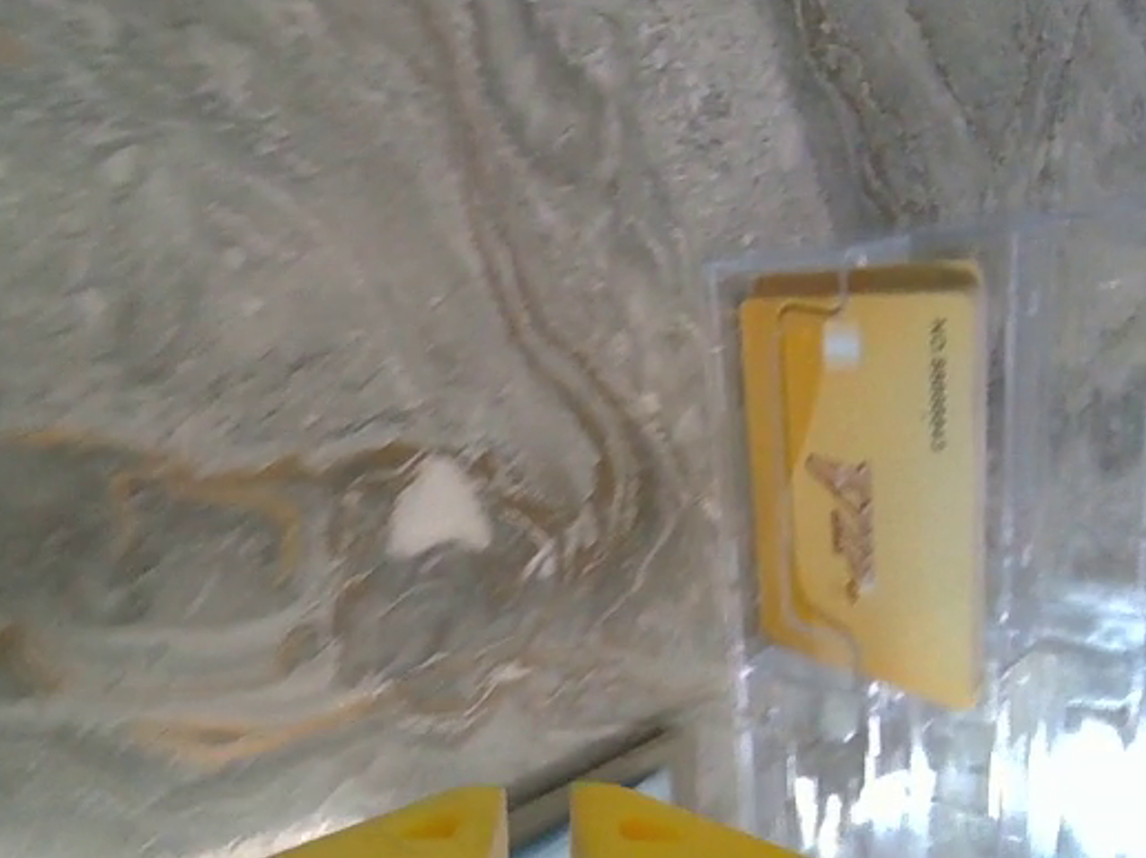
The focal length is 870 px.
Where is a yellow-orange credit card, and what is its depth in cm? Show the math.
Position in the image: (861, 360)
Endpoints: (857, 270), (886, 682)
Apparent size = √((886 - 857)² + (682 - 270)²) = 413 px
Real size ≈ 8.9 cm
Distance = focal length · real size / apparent size = 870 · 8.9 / 413 = 18.7 cm
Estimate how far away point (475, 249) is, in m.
0.151
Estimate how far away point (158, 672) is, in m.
0.125
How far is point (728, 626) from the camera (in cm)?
21.6
